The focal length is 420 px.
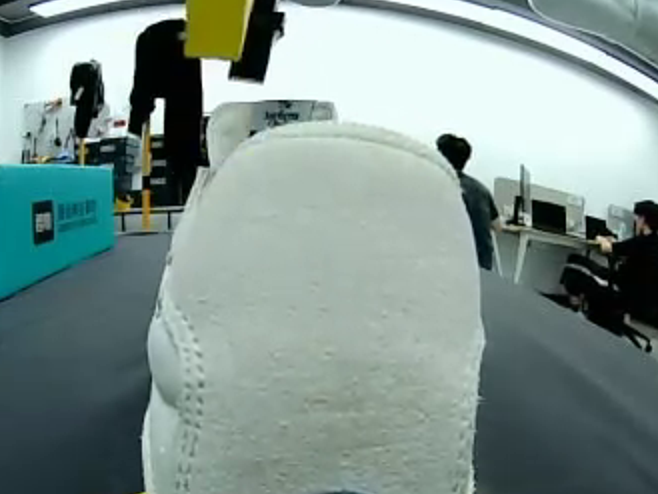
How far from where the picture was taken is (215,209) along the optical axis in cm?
7.4

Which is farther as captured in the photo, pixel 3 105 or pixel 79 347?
pixel 3 105

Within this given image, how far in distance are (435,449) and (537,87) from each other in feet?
13.230

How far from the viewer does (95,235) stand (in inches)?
25.51

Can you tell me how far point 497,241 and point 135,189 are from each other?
106.60 inches

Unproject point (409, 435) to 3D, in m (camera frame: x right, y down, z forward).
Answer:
(0.014, 0.031, 0.066)

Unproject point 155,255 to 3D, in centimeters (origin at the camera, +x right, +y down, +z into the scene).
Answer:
(-28.8, 0.5, 66.4)

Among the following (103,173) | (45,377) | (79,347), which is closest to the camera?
(45,377)

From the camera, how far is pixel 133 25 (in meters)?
2.928

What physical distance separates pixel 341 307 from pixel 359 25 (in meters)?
3.586

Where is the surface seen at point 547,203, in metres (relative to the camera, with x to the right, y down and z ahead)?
(1.807, -0.448, 3.205)

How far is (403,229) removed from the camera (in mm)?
74

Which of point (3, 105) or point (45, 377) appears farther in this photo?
point (3, 105)

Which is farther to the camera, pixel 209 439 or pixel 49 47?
pixel 49 47

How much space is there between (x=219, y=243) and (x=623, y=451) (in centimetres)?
23.1

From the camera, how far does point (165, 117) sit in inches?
84.61

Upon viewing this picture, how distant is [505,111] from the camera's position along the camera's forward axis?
10.872 ft

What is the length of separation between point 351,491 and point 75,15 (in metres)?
4.071

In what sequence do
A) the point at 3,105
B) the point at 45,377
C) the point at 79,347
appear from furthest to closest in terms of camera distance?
the point at 3,105 > the point at 79,347 > the point at 45,377

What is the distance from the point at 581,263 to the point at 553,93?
5.097 ft

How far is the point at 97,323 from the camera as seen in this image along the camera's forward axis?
31.7cm

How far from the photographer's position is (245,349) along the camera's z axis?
2.64 inches

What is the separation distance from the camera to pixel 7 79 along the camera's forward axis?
2833 millimetres
